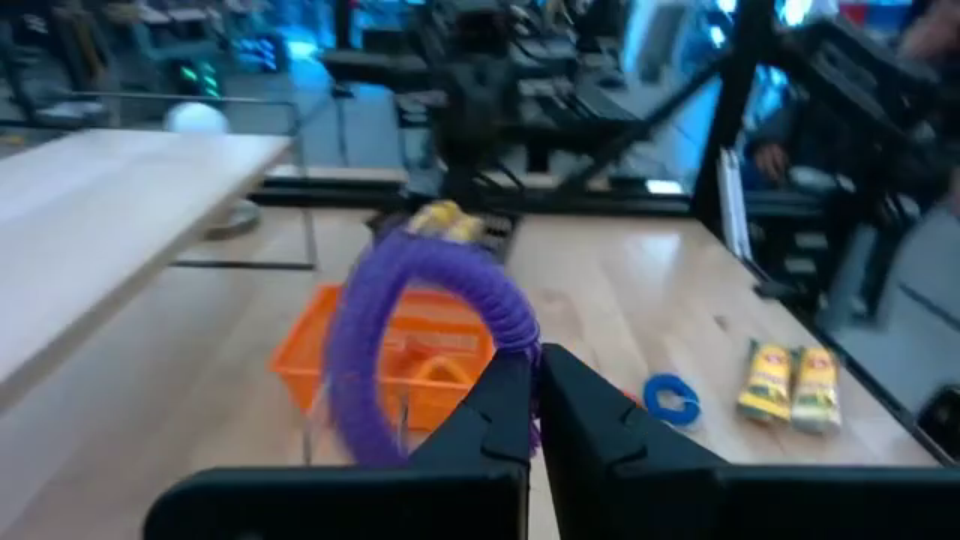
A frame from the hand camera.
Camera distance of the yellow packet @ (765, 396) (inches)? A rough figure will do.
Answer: Approximately 15 in.
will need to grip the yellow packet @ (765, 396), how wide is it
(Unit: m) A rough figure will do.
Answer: I'd say 0.03 m.
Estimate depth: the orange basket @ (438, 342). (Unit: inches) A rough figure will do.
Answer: It's 17 in away.
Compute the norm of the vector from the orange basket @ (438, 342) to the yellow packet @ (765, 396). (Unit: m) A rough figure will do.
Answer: Estimated: 0.27 m.
